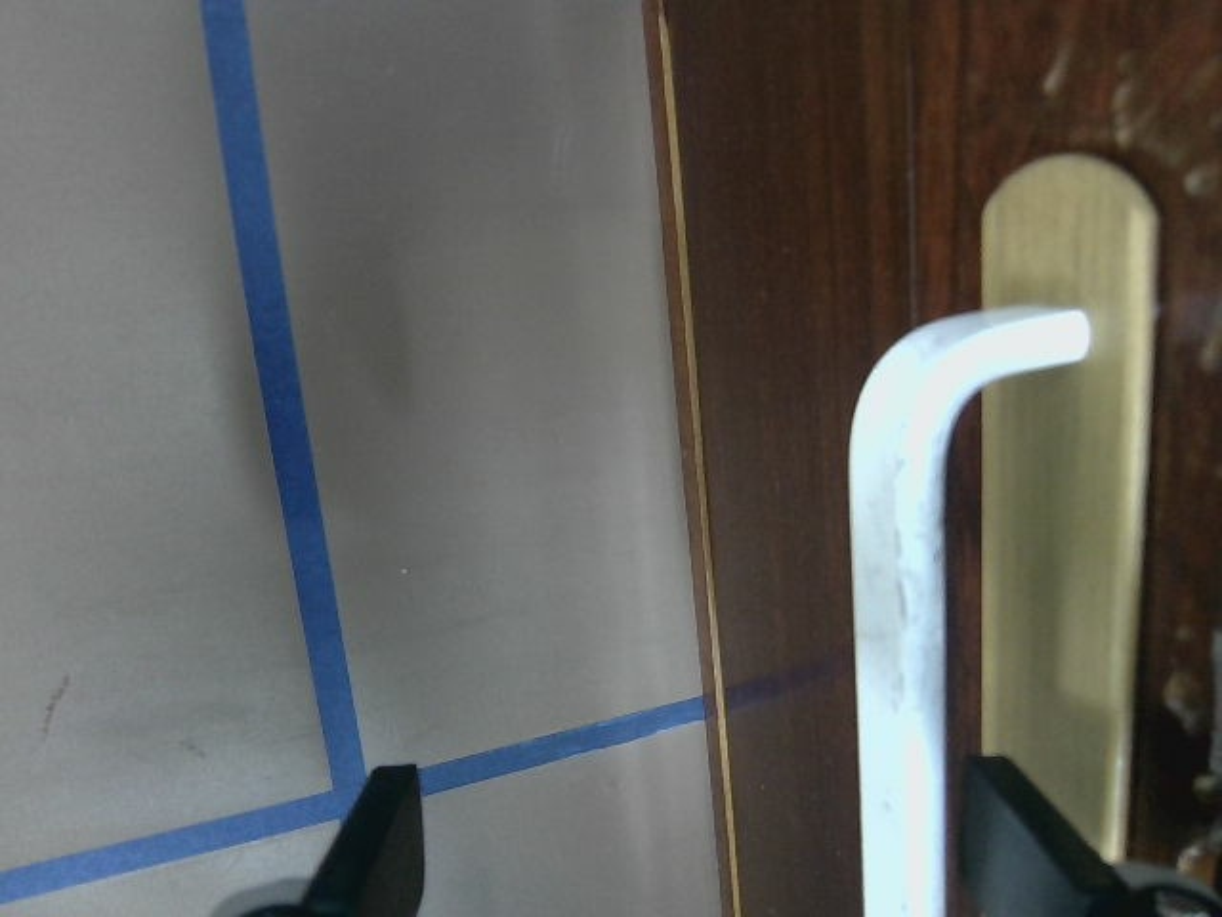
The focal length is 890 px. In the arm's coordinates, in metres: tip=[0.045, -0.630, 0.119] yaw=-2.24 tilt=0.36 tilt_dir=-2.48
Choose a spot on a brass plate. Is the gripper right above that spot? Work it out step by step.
Brass plate: pixel (1070, 572)
Going straight down, the gripper lands at: (521, 578)
Gap right in the picture ≈ 0.046 m
Gap up in the picture ≈ 0.044 m
Picture right, in the arm's axes = (cos(yaw), sin(yaw)) = (cos(-2.24), sin(-2.24)) = (-0.620, -0.784)
Picture up, in the arm's axes = (-sin(yaw), cos(yaw)) = (0.784, -0.620)
Move = gap right · picture right + gap up · picture up = 0.046 · (-0.620, -0.784) + 0.044 · (0.784, -0.620) = (0.006, -0.063) m
New position = tip + move = (0.045, -0.630) + (0.006, -0.063) = (0.051, -0.693) m
Distance to move = √(0.006² + (-0.063)²) = 0.063 m
Lined up (within 0.02 m)? 0.063 ≥ 0.02, so no
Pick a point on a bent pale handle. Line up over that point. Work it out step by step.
Bent pale handle: pixel (898, 572)
Going straight down, the gripper lands at: (521, 578)
Gap right in the picture ≈ 0.018 m
Gap up in the picture ≈ 0.048 m
Picture right, in the arm's axes = (cos(yaw), sin(yaw)) = (cos(-2.24), sin(-2.24)) = (-0.620, -0.784)
Picture up, in the arm's axes = (-sin(yaw), cos(yaw)) = (0.784, -0.620)
Move = gap right · picture right + gap up · picture up = 0.018 · (-0.620, -0.784) + 0.048 · (0.784, -0.620) = (0.026, -0.044) m
New position = tip + move = (0.045, -0.630) + (0.026, -0.044) = (0.071, -0.674) m
Distance to move = √(0.026² + (-0.044)²) = 0.051 m
Already lined up (within 0.02 m)? 0.051 ≥ 0.02, so no
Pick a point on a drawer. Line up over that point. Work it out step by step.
Drawer: pixel (802, 289)
Going straight down, the gripper lands at: (521, 578)
Gap right in the picture ≈ 0.049 m
Gap up in the picture ≈ 0.086 m
Picture right, in the arm's axes = (cos(yaw), sin(yaw)) = (cos(-2.24), sin(-2.24)) = (-0.620, -0.784)
Picture up, in the arm's axes = (-sin(yaw), cos(yaw)) = (0.784, -0.620)
Move = gap right · picture right + gap up · picture up = 0.049 · (-0.620, -0.784) + 0.086 · (0.784, -0.620) = (0.037, -0.092) m
New position = tip + move = (0.045, -0.630) + (0.037, -0.092) = (0.082, -0.722) m
Distance to move = √(0.037² + (-0.092)²) = 0.099 m
Already lined up (within 0.02 m)? 0.099 ≥ 0.02, so no
